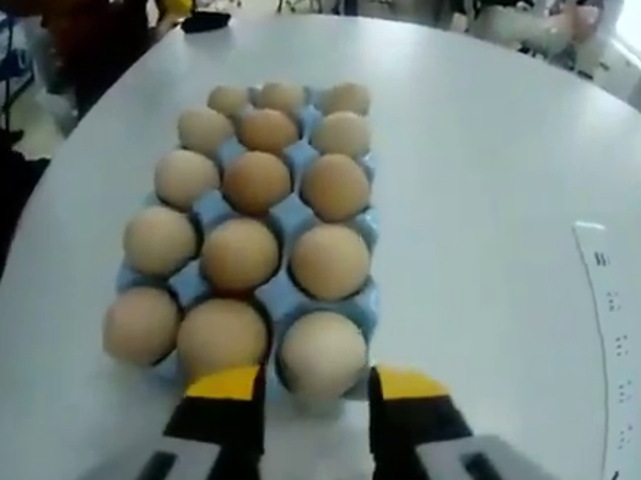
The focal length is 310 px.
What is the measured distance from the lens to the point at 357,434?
4.54 inches

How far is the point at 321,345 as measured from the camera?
0.411ft

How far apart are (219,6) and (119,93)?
3.546 metres

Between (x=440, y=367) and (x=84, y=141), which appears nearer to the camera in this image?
(x=440, y=367)

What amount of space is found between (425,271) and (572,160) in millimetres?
273

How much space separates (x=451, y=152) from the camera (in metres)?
0.252

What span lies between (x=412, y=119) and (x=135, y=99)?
0.334 metres

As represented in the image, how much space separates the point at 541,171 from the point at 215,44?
0.483 meters

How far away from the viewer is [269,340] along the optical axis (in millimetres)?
138

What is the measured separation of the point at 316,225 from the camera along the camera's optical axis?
0.167 m

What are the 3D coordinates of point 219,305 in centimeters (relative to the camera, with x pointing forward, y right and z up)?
(13.1, -4.5, -3.0)

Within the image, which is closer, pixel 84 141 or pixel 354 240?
pixel 354 240

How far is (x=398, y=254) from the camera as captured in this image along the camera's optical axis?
0.197 meters

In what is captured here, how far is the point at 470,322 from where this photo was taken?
172mm

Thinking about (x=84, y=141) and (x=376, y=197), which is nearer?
(x=376, y=197)

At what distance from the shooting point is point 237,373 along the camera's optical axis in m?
0.101

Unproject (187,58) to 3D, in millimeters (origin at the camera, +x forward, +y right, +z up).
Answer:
(363, -197, 267)

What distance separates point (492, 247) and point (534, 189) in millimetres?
98

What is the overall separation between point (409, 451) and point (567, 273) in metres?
0.222

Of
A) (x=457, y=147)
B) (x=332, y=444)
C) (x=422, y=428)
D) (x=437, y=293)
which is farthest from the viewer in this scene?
(x=457, y=147)

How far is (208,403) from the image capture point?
0.273 ft

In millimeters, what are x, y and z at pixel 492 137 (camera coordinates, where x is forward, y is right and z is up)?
(271, 182, 106)

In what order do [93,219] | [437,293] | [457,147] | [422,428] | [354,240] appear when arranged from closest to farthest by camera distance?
[422,428], [354,240], [437,293], [93,219], [457,147]
